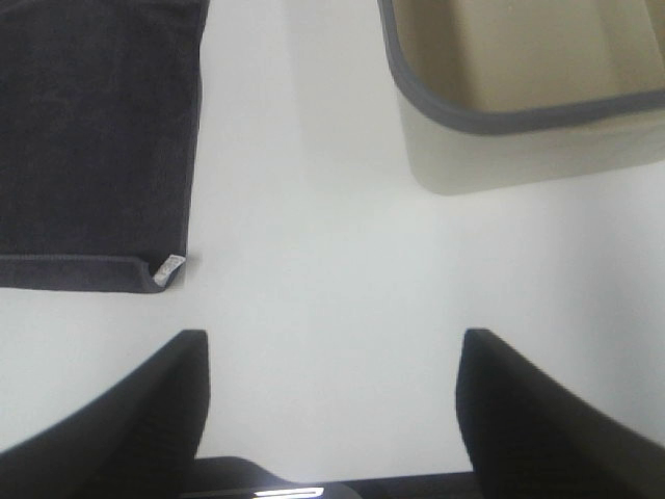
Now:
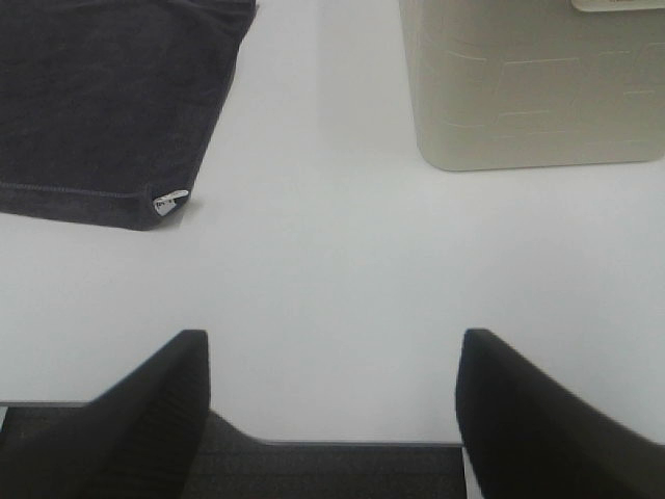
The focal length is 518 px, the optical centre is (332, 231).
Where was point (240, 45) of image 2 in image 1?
[200, 47]
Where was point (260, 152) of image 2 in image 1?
[247, 189]
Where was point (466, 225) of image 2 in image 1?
[463, 255]
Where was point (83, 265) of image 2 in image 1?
[102, 338]
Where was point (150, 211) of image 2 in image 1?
[151, 277]
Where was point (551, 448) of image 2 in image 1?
on the gripper
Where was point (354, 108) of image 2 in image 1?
[337, 121]
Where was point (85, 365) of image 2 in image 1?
hidden
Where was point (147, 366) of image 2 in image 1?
on the gripper
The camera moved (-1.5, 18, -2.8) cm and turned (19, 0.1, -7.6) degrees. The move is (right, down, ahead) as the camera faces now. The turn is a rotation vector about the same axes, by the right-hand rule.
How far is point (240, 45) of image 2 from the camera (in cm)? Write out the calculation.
Same point in image 1: (200, 47)
Lens distortion: small
Corrected for the turn = (200, 47) rotated by (-19, -0.1, 7.6) degrees = (220, 211)
Shift in y = 211 - 45 = 166 px
Pixels from centre = 211 - 231 = -20 px
Depth = (focal length * move down - pixels from centre * move ahead) / shift = (518 * 18 - (-20) * (-2.8)) / 166 = (9324 - 56) / 166 = 9268 / 166 = 55.8 cm
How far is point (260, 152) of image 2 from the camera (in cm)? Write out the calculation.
Same point in image 1: (247, 189)
Lens distortion: small
Corrected for the turn = (247, 189) rotated by (-19, -0.1, 7.6) degrees = (239, 352)
Shift in y = 352 - 152 = 200 px
Pixels from centre = 352 - 231 = 121 px
Depth = (focal length * move down - pixels from centre * move ahead) / shift = (518 * 18 - 121 * (-2.8)) / 200 = (9324 - (-338.8)) / 200 = 9662.8 / 200 = 48.3 cm
